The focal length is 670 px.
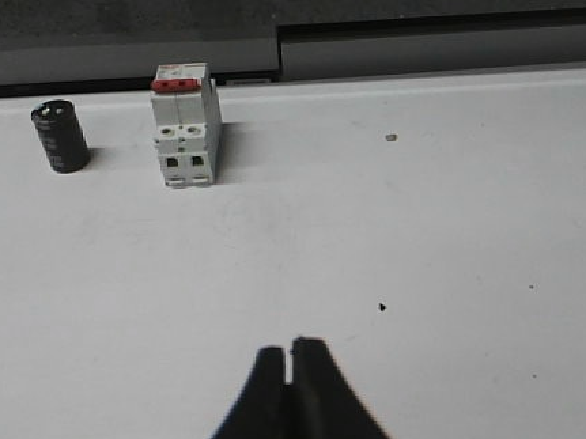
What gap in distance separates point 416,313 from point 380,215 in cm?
8.6

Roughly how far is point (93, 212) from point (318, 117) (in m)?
0.190

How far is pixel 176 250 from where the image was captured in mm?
430

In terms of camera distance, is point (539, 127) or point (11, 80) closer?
point (539, 127)

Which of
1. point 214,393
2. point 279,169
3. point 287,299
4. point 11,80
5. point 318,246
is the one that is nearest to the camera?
point 214,393

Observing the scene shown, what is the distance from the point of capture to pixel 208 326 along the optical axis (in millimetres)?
380

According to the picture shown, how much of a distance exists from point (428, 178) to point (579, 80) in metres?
0.181

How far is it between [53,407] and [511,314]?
24.9 cm

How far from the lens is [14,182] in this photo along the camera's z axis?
496 mm

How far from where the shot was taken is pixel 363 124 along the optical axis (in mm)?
522

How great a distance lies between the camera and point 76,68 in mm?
574

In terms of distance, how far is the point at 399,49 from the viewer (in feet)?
1.842

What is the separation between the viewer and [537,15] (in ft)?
1.795

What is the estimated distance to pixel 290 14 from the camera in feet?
1.711

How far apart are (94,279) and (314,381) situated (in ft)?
1.123

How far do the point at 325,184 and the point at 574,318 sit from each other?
0.183 meters

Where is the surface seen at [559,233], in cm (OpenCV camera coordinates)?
(16.5, 0.8, 41.8)

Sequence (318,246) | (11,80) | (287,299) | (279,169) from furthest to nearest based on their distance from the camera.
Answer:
(11,80)
(279,169)
(318,246)
(287,299)

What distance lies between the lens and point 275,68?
58.4 cm

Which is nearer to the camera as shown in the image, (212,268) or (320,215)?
(212,268)

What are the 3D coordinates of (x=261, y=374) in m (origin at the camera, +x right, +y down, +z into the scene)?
(-0.005, 0.023, 0.101)

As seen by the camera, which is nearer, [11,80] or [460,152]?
[460,152]

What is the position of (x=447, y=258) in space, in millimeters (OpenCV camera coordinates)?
(94, 24, 407)
